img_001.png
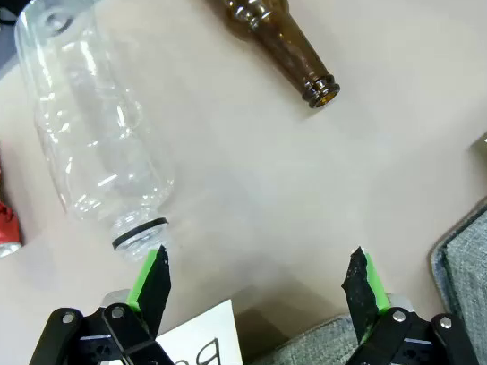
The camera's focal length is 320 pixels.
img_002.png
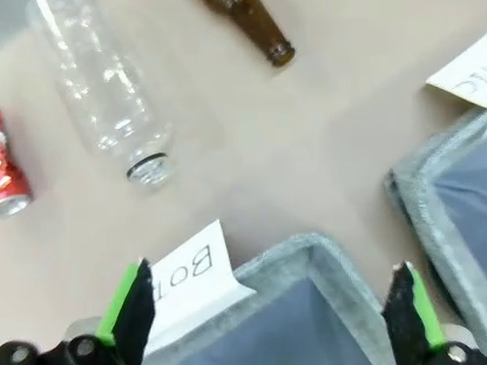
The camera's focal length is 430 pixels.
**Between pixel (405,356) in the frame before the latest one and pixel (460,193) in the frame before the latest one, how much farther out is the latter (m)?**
roughly 0.131 meters

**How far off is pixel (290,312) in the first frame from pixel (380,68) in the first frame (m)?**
roughly 0.204 meters

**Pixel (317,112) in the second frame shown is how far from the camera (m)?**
roughly 0.393 meters

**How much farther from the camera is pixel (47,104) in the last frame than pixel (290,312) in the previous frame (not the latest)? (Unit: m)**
0.205 meters

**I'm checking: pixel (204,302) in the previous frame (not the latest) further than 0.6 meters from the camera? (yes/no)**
no

